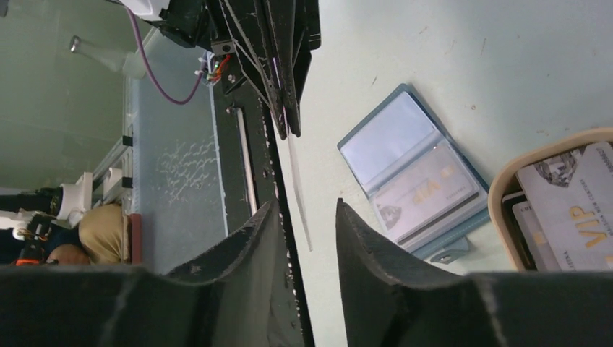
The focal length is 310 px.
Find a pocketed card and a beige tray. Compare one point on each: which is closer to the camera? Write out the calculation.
Pocketed card: at (435, 184), depth ≈ 27.8 cm
Beige tray: at (505, 184), depth ≈ 23.4 cm
Comparison: 23.4 < 27.8
Answer: beige tray
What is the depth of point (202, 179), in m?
0.569
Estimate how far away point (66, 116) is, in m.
1.393
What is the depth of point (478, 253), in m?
0.262
